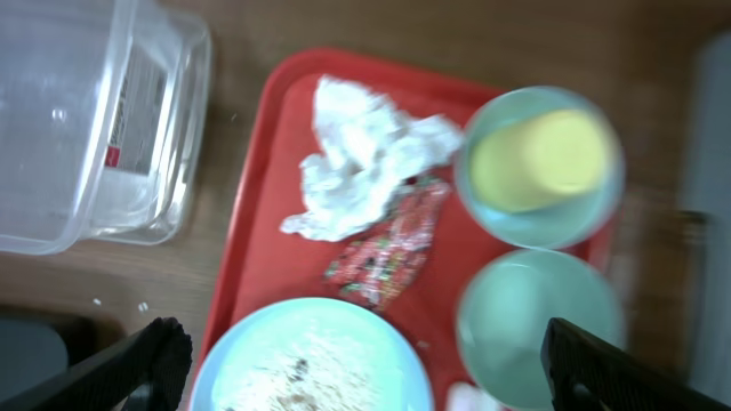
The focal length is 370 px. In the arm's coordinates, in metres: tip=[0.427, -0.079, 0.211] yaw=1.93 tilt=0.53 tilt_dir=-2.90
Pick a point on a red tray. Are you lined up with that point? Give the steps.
Red tray: at (275, 263)
Where the gripper would land: (348, 265)
Gap right in the image ≈ -0.060 m
Gap up in the image ≈ 0.001 m
Image right, in the arm's axes = (cos(yaw), sin(yaw)) = (cos(1.93), sin(1.93)) = (-0.352, 0.936)
Image up, in the arm's axes = (-sin(yaw), cos(yaw)) = (-0.936, -0.352)
Move = gap right × image right + gap up × image up = -0.060 × (-0.352, 0.936) + 0.001 × (-0.936, -0.352) = (0.020, -0.057) m
Target = tip + move = (0.427, -0.079) + (0.020, -0.057) = (0.447, -0.136) m
Distance to move = √(0.020² + (-0.057)²) = 0.060 m
Lined up (within 0.02 m)? 0.060 ≥ 0.02, so no
